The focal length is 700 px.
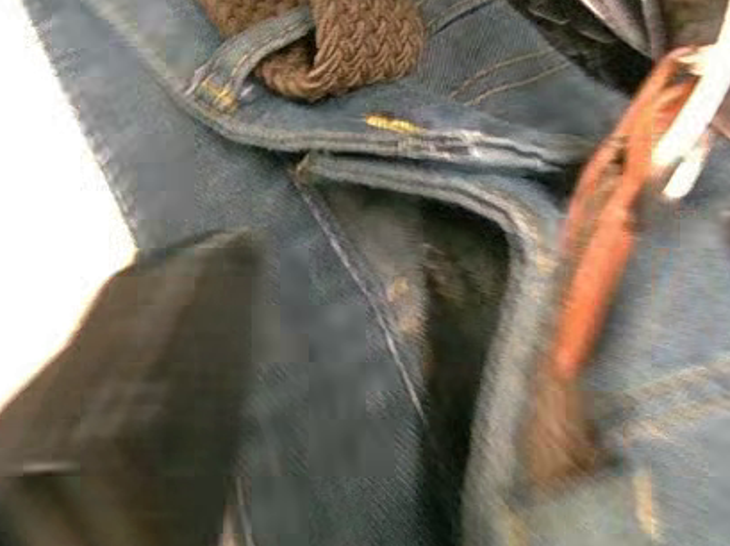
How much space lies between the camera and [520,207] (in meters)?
0.137

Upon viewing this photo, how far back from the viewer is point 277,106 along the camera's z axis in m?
0.164

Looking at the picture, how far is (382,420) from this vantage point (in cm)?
15.3

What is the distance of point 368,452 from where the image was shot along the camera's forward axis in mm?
150

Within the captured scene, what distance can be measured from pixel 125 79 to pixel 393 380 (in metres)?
0.115

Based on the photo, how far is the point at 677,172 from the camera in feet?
0.317

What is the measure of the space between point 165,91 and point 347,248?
71mm

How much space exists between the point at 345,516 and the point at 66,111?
0.135 m

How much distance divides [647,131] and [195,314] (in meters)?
0.067

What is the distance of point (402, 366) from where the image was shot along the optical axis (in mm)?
156

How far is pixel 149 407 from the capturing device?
0.066 metres

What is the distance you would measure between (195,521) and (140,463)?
11 mm

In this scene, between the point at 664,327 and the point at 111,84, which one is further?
the point at 111,84

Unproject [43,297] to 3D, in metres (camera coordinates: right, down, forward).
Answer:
(-0.080, 0.006, 0.182)

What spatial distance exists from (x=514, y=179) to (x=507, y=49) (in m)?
0.057

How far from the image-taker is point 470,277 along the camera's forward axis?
159 millimetres

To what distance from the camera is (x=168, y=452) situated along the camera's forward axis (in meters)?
0.068

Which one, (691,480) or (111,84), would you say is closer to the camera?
(691,480)

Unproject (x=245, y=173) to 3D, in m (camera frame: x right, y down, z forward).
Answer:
(-0.030, -0.025, 0.176)

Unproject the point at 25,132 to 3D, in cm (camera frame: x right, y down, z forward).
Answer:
(-9.4, -3.9, 19.9)
